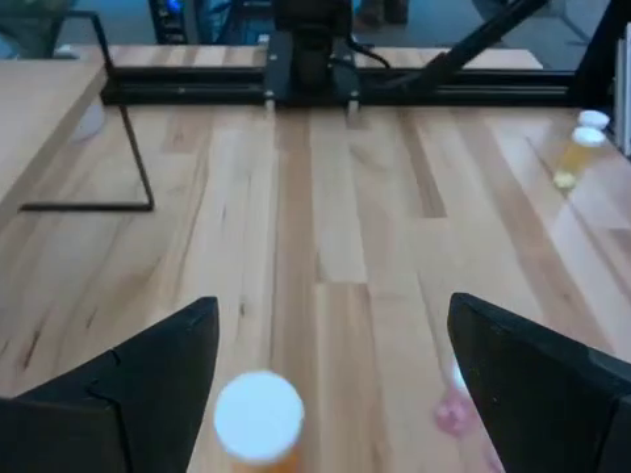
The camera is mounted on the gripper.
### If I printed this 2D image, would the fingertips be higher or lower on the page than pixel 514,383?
Higher.

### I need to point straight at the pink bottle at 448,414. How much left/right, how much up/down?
8.9 centimeters right, 14.4 centimeters down.

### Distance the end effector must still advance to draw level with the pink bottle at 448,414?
Roughly 12.3 centimeters.

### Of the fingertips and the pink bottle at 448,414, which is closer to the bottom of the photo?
The pink bottle at 448,414.

